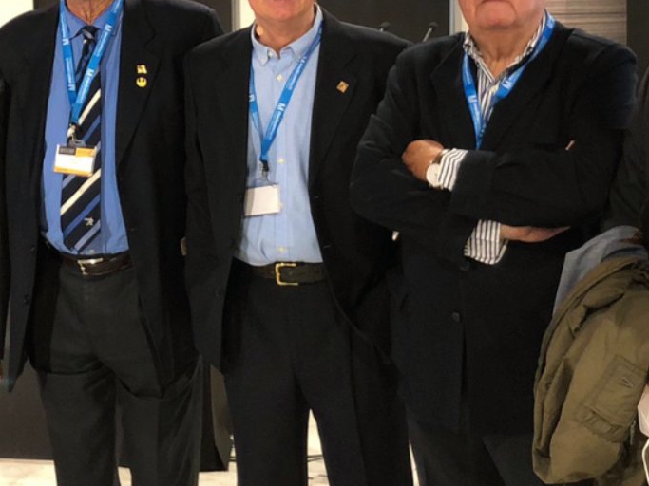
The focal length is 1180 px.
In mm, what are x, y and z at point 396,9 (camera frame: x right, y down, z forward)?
(498, -1609, 8118)

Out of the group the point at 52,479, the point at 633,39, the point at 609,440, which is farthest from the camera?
the point at 633,39

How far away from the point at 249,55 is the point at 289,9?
15 cm

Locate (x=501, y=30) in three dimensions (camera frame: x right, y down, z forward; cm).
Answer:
(38, -45, 250)

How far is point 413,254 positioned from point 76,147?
925 millimetres

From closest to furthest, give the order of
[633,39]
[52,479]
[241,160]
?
[241,160], [52,479], [633,39]

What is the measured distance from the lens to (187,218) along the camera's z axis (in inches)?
117

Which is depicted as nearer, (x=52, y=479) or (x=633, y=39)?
(x=52, y=479)

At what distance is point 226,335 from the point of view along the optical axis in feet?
9.39

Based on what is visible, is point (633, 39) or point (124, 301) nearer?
point (124, 301)

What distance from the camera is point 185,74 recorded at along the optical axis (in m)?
2.96

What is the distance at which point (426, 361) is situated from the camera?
99.7 inches

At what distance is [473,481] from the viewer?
258 centimetres

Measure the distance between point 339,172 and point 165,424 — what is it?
828 millimetres

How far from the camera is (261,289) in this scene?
9.26ft

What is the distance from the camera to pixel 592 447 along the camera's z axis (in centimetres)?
205

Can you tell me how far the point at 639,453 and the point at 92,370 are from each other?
1.49m

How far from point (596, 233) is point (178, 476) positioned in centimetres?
128

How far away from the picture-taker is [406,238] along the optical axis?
8.64 feet

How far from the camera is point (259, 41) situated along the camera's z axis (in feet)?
9.56

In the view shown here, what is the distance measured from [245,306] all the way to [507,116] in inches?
31.7

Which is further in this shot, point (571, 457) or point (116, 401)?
point (116, 401)

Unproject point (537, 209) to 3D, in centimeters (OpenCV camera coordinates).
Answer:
(43, -7, 236)
